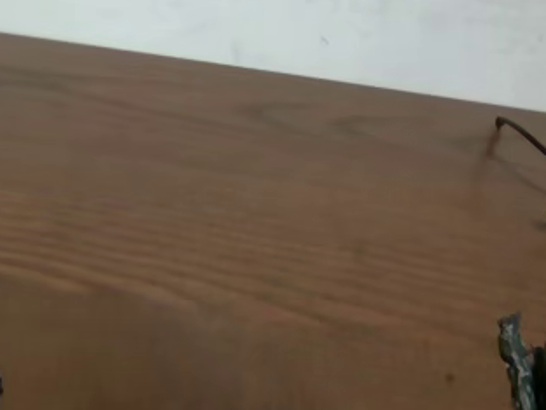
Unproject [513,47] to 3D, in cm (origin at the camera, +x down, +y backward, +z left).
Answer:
(-16.4, -58.1, -25.0)

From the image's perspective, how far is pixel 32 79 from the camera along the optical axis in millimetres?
520

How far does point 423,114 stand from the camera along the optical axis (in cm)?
57.1

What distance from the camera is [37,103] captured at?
0.485m

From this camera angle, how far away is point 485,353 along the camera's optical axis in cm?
32.6

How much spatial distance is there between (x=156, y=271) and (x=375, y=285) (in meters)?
0.136

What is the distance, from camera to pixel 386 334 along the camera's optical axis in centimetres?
32.7

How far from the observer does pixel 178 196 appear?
40.7cm

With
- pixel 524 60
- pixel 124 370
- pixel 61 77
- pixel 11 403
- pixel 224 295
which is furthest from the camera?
pixel 524 60

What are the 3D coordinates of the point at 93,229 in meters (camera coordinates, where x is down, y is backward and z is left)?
(0.015, -0.365, 0.116)

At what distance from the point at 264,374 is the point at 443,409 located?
92mm

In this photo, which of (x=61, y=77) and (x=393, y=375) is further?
(x=61, y=77)

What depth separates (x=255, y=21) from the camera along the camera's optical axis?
1.900 ft

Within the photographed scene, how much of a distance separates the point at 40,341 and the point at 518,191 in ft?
1.245

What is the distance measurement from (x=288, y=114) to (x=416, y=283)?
0.750ft

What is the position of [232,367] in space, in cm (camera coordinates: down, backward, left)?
(8.2, -29.5, 2.1)

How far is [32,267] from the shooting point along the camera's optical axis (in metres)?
0.331

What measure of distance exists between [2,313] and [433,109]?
1.475 feet

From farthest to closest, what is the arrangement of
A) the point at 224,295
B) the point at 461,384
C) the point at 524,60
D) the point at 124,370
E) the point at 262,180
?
the point at 524,60 > the point at 262,180 > the point at 224,295 > the point at 461,384 > the point at 124,370

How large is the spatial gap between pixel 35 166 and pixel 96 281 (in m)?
0.131

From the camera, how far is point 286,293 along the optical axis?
342 millimetres

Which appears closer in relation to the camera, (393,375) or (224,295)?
(393,375)

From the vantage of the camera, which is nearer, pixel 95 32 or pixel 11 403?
pixel 11 403
